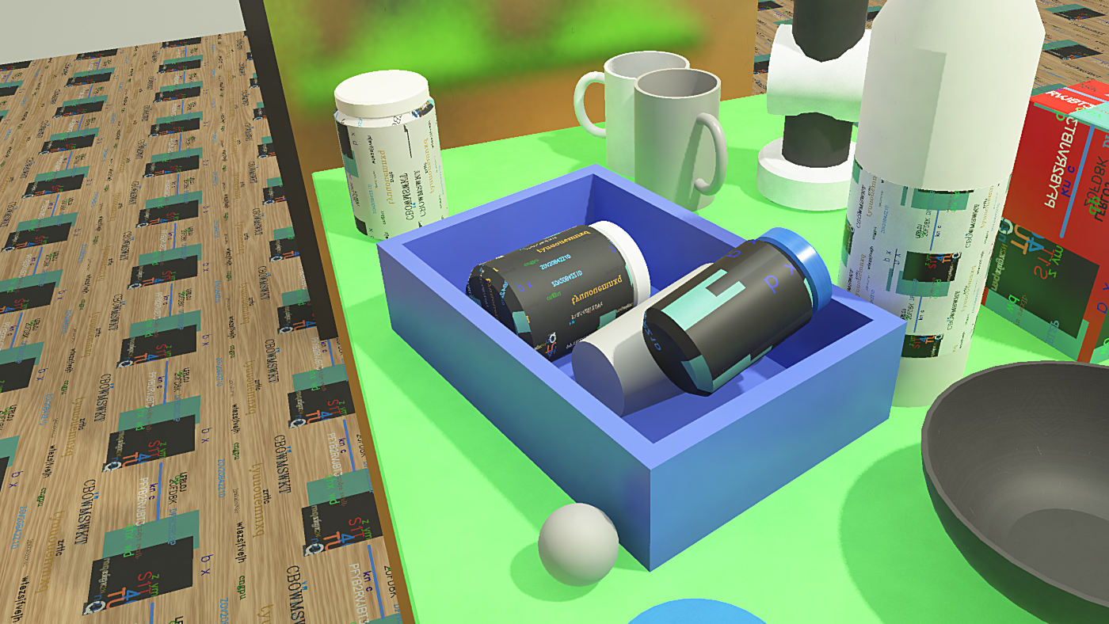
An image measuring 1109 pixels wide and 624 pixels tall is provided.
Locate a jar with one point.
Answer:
[390,152]

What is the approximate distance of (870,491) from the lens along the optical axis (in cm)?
53.9

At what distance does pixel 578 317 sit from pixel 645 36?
2.007 feet

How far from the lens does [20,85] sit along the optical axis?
13.778 ft

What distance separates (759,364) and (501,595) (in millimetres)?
253

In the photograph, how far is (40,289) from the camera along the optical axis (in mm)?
2668

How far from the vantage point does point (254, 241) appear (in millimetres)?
2839

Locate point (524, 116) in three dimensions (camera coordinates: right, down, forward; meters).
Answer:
(-0.037, -0.238, 1.123)

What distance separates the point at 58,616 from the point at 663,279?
59.01 inches

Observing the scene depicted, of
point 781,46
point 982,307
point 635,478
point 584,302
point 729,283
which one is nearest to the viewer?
point 635,478

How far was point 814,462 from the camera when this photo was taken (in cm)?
55.6

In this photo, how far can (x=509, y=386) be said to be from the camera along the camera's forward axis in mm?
561

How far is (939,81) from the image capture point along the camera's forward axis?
48.3 centimetres

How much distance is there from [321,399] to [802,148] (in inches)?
62.88

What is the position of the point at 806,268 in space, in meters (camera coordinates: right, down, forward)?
(0.143, -0.025, 0.526)

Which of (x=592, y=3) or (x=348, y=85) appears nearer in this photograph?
(x=348, y=85)

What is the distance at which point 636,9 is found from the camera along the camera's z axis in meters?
1.097

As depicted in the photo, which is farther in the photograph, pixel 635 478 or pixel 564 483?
pixel 564 483
